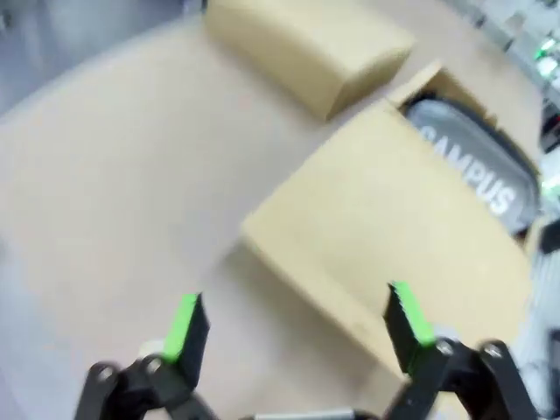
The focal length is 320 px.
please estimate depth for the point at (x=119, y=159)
299mm
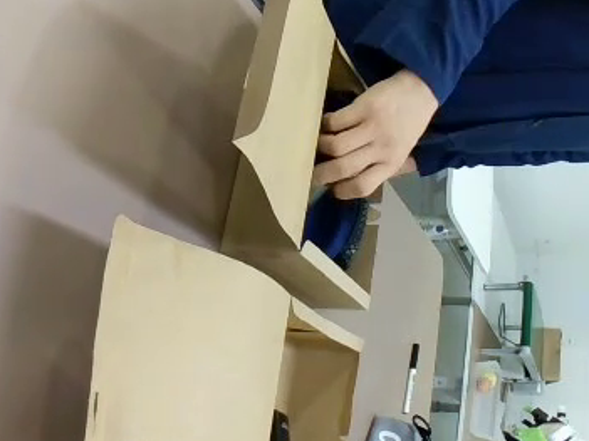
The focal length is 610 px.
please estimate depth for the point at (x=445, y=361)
2132mm
